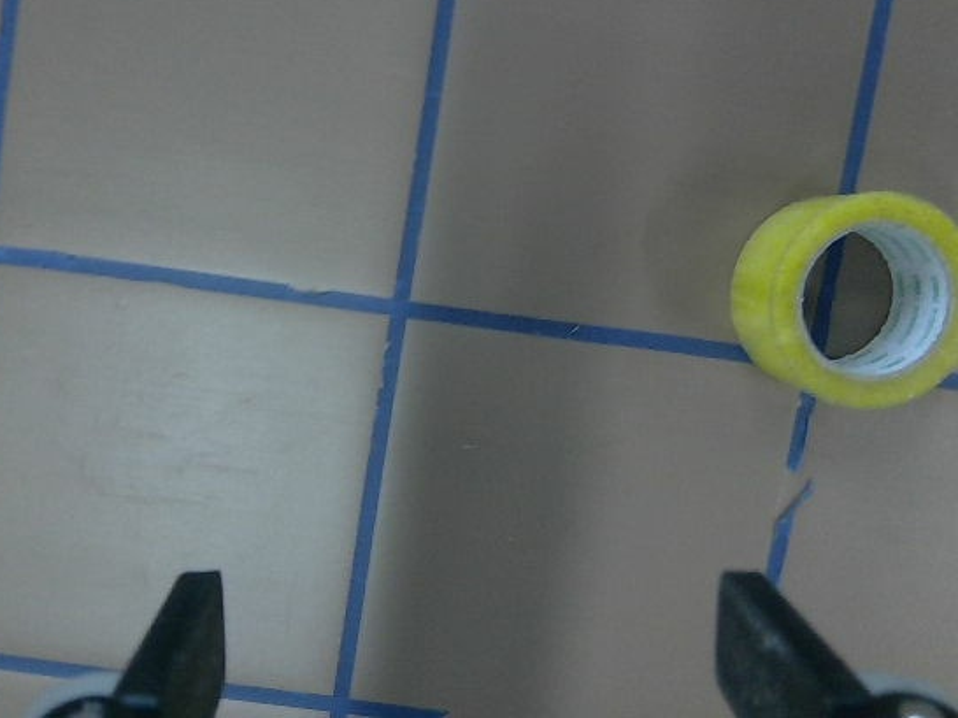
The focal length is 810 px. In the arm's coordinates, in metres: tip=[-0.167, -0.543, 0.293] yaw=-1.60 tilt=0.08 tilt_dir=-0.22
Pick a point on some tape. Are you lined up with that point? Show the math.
Tape: at (909, 357)
Where the gripper would land: (419, 380)
Error right in the picture ≈ 0.262 m
Error up in the picture ≈ 0.012 m
Picture right, in the arm's axes = (cos(yaw), sin(yaw)) = (cos(-1.60), sin(-1.60)) = (-0.029, -1.000)
Picture up, in the arm's axes = (-sin(yaw), cos(yaw)) = (1.000, -0.029)
Move = error right × picture right + error up × picture up = 0.262 × (-0.029, -1.000) + 0.012 × (1.000, -0.029) = (0.004, -0.262) m
Goal = tip + move = (-0.167, -0.543) + (0.004, -0.262) = (-0.163, -0.805) m
Distance to move = √(0.004² + (-0.262)²) = 0.262 m
Lined up (within 0.02 m)? 0.262 ≥ 0.02, so no
